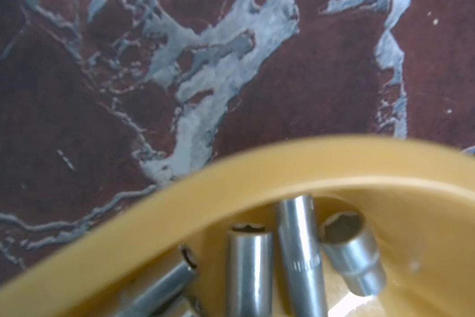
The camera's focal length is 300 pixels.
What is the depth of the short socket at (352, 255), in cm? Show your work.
Actual size ≈ 1.5 cm
Edges: (332, 266), (376, 243)
Apparent size = √((376 − 332)² + (266 − 243)²) = 50 px
Distance = focal length × actual size / apparent size = 300 × 1.5 / 50 = 9.0 cm
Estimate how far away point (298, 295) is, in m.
0.093
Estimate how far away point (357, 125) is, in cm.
10.4
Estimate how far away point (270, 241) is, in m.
0.088
